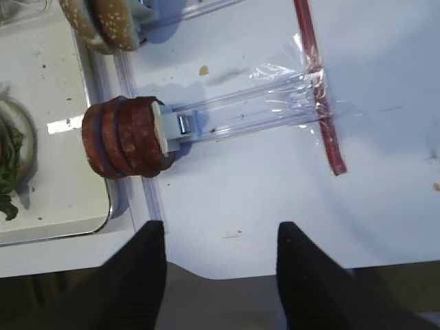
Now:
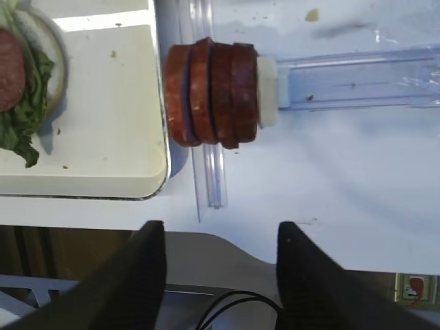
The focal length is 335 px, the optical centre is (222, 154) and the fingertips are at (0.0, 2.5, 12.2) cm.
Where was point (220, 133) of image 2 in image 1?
[133, 163]
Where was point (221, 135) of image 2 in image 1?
[134, 165]
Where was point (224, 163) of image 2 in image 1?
[161, 196]
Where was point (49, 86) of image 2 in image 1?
[21, 152]
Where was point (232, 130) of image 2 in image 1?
[141, 160]
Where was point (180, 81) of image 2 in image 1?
[91, 128]
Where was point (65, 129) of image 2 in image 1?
[38, 187]
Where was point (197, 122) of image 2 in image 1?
[112, 157]
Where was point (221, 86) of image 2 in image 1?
[125, 128]
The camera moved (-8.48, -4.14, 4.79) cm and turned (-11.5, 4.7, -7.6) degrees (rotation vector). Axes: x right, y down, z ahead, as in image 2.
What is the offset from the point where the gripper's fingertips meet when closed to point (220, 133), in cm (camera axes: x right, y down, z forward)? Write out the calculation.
In image 1: (133, 163)
Lens distortion: small
Corrected for the turn = (133, 163) rotated by (11.5, -4.7, 7.6) degrees = (105, 80)
Parallax in x = 105 - 220 = -115 px
Pixels from centre = 105 - 222 = -117 px
Depth = (focal length * move right - pixels from centre * move ahead) / parallax = (335 * (-8.48) - (-117) * 4.79) / (-115) = (-2840.8 - (-560.43)) / (-115) = -2280.37 / (-115) = 19.8 cm
Right of the camera = (x - centre x) * depth / focal length = (220 - 222) * 19.8 / 335 = -0.1 cm
Down from the camera = (y - centre y) * depth / focal length = (133 - 154) * 19.8 / 335 = -1.2 cm
From the fingertips = (right, down, depth) - fingertips = (-0.1, -1.2, 19.8) - (0.0, 2.5, 12.2) = (-0.1, -3.7, 7.6) cm
Would the fingertips close on that exact spot? no
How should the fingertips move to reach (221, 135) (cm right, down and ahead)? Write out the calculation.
In image 1: (134, 165)
Lens distortion: small
Corrected for the turn = (134, 165) rotated by (11.5, -4.7, 7.6) degrees = (106, 83)
Parallax in x = 106 - 221 = -115 px
Pixels from centre = 106 - 222 = -116 px
Depth = (focal length * move right - pixels from centre * move ahead) / parallax = (335 * (-8.48) - (-116) * 4.79) / (-115) = (-2840.8 - (-555.64)) / (-115) = -2285.16 / (-115) = 19.9 cm
Right of the camera = (x - centre x) * depth / focal length = (221 - 222) * 19.9 / 335 = -0.1 cm
Down from the camera = (y - centre y) * depth / focal length = (135 - 154) * 19.9 / 335 = -1.1 cm
From the fingertips = (right, down, depth) - fingertips = (-0.1, -1.1, 19.9) - (0.0, 2.5, 12.2) = (-0.1, -3.6, 7.7) cm
Would the fingertips close on that exact spot? no
